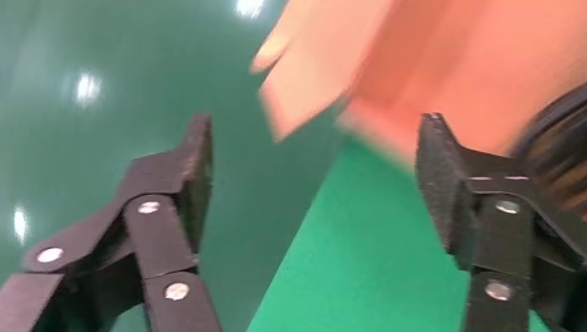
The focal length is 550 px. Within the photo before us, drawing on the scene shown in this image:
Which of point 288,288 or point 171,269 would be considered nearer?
point 171,269

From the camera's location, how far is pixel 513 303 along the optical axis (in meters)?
0.095

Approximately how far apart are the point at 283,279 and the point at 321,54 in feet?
0.566

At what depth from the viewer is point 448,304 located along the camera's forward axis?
0.342 m

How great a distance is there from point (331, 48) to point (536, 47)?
5.61 inches

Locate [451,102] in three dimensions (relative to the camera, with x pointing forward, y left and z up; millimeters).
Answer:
(336, -97, 39)

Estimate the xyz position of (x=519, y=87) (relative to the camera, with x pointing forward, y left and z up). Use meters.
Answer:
(0.311, -0.129, 0.045)

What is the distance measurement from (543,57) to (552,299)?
22.2 cm

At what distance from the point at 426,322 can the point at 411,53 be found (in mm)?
168

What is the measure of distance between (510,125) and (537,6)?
6.8cm

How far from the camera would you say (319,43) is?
0.409 meters

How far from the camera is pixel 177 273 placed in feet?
0.323

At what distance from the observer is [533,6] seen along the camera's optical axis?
305 millimetres

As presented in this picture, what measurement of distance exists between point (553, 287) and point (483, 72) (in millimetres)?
231

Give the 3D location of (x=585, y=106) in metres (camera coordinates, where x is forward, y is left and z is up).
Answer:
(0.280, -0.149, 0.031)

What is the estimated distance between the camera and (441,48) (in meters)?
0.339

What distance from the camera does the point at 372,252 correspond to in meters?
0.374

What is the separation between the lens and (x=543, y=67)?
0.992 ft

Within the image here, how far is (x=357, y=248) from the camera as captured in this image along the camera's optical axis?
1.253ft
